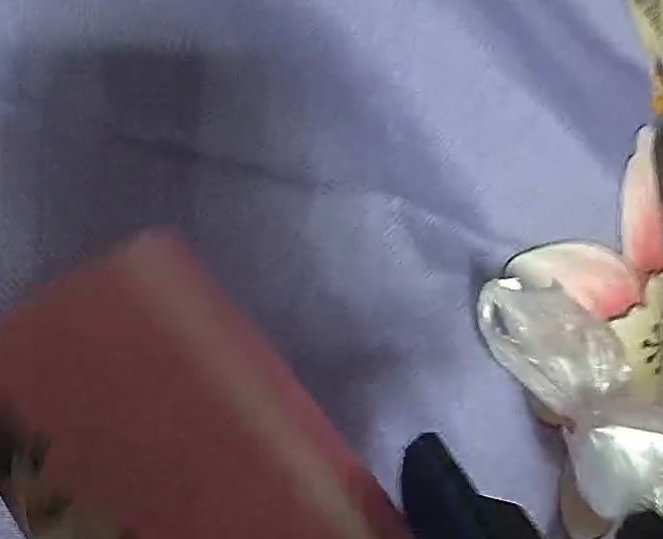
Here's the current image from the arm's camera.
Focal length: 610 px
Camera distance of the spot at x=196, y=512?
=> I'd say 9 centimetres.
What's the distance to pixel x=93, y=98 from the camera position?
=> Its depth is about 14 centimetres.
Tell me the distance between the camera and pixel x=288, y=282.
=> The camera is 16 centimetres from pixel x=288, y=282.
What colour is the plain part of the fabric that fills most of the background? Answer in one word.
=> Purple
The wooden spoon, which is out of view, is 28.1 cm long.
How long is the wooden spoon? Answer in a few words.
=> 28.1 cm
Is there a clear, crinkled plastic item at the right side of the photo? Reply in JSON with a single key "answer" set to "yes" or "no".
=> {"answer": "yes"}
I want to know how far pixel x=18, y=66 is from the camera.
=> It's about 13 centimetres away.
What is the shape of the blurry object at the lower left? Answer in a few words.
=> Rectangular, like a box
